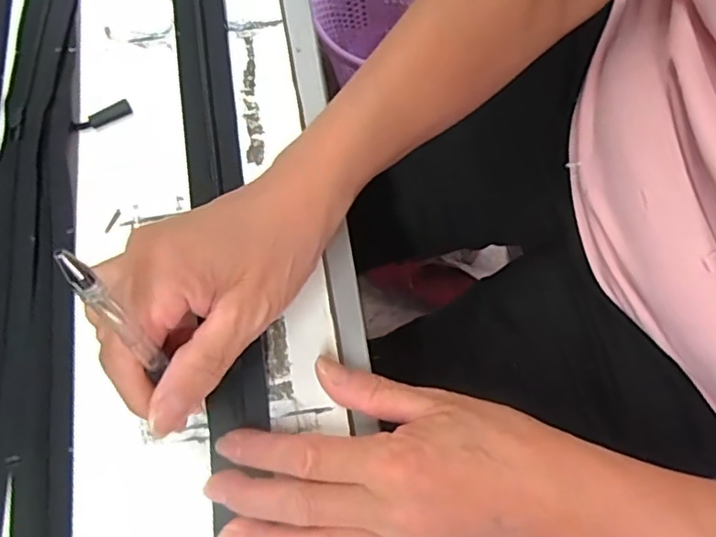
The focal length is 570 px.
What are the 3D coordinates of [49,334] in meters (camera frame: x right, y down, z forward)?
(-0.164, 0.035, 0.307)

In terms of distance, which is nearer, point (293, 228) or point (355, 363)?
point (293, 228)

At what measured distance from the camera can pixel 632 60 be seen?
1.119ft

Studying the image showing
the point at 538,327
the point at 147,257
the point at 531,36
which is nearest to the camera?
the point at 147,257

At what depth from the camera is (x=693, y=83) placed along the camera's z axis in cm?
27.7

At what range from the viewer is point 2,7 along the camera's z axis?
351 mm

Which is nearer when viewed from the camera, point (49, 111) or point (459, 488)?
point (459, 488)

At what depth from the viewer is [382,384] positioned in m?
0.282

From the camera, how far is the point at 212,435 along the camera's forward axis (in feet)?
0.958

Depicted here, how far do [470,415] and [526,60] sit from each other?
219mm

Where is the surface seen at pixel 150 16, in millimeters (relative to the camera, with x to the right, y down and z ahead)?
(-125, -152, 348)

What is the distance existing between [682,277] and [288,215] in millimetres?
222

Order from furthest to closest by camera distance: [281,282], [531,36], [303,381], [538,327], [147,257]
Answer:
1. [538,327]
2. [531,36]
3. [303,381]
4. [281,282]
5. [147,257]

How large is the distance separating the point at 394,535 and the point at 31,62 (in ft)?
1.062

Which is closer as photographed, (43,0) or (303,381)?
(303,381)

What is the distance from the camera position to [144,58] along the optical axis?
0.342m

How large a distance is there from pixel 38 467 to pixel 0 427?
28 millimetres

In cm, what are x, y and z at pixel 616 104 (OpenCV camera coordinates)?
(15.7, -10.0, 34.6)

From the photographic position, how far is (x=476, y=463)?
256 millimetres

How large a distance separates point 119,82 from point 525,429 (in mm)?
293

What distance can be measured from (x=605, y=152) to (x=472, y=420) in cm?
19.2

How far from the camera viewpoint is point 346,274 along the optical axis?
1.015 feet

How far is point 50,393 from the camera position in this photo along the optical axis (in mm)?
300
